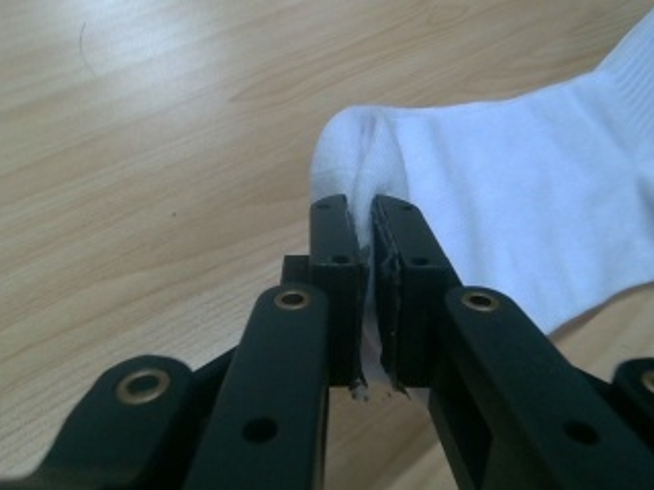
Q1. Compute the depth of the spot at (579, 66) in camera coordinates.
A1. Estimated at 24.0 centimetres.

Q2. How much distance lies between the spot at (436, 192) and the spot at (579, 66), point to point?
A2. ~14.7 centimetres

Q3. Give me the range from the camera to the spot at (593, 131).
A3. Depth: 19.2 centimetres.

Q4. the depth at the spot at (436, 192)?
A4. It's roughly 16.4 centimetres from the lens.

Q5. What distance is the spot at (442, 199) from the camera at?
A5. 16.4 centimetres.

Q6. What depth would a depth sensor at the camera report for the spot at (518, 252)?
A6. Somewhere near 16.5 centimetres.

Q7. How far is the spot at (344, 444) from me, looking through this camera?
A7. Roughly 13.8 centimetres from the viewpoint.

